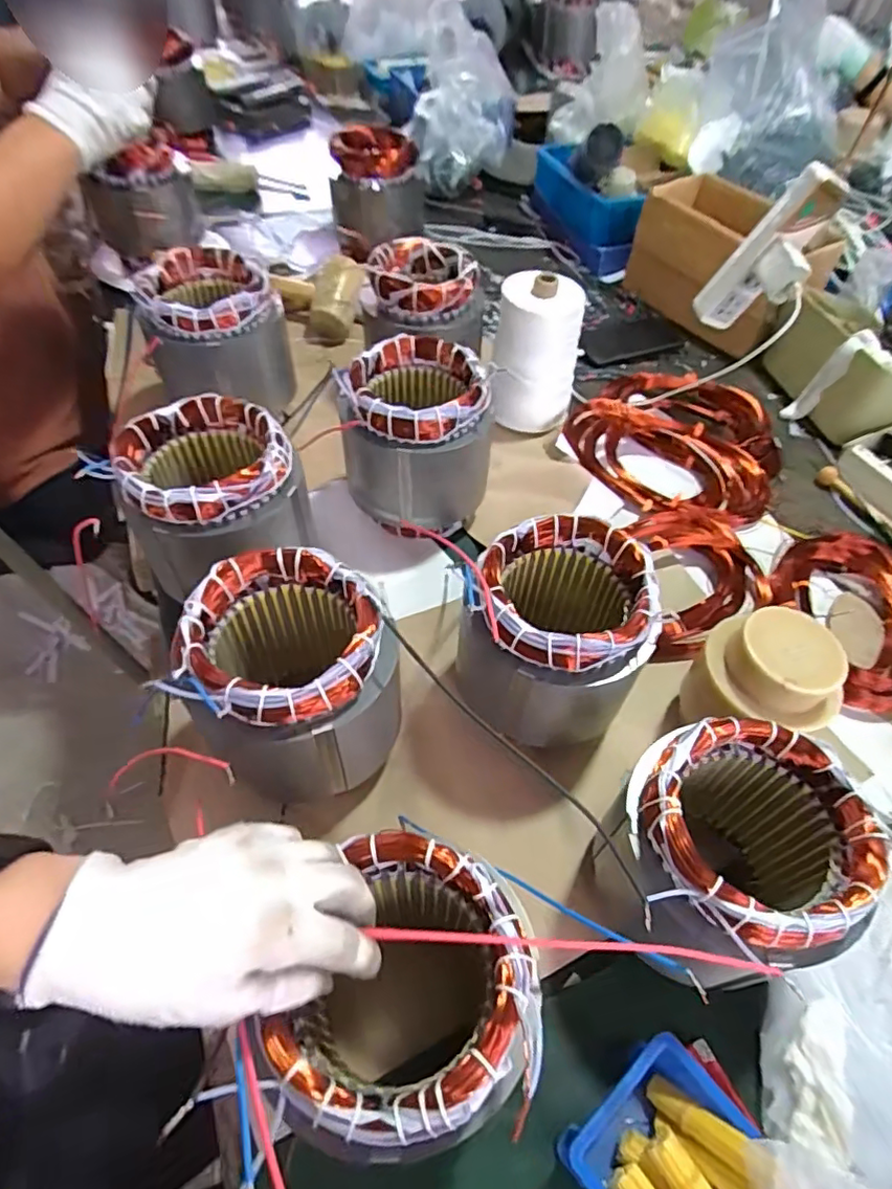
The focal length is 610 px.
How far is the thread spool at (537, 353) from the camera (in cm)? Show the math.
Edge pixels: (546, 272), (524, 435)
Actual span ~ 20.8 cm
Apparent span = sqrt((546 - 524)**2 + (435 - 272)**2) = 164 px
Depth = focal length * actual span / apparent span = 610 * 20.8 / 164 = 77.4 cm
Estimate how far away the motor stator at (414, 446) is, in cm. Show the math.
Edge pixels: (399, 334), (399, 534)
Actual span ~ 21.2 cm
Apparent span = 534 - 334 = 200 px
Depth = focal length * actual span / apparent span = 610 * 21.2 / 200 = 64.7 cm
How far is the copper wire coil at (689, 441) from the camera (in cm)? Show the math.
Edge pixels: (562, 427), (780, 461)
Actual span ~ 28.8 cm
Apparent span = sqrt((780 - 562)**2 + (461 - 427)**2) = 221 px
Depth = focal length * actual span / apparent span = 610 * 28.8 / 221 = 79.5 cm
